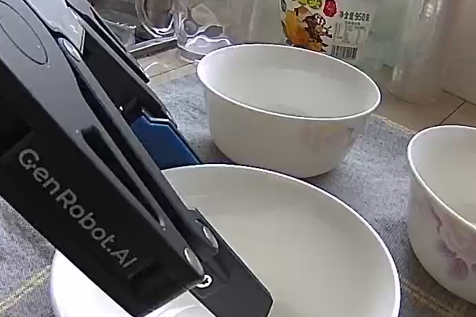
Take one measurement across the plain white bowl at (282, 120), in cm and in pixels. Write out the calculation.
Physical size ≈ 8.8 cm
Edge pixels: (205, 91), (364, 127)
Apparent size = sqrt((364 - 205)^2 + (127 - 91)^2) = 163 px
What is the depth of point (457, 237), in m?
0.199
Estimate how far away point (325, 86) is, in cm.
32.3
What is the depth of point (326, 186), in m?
0.296
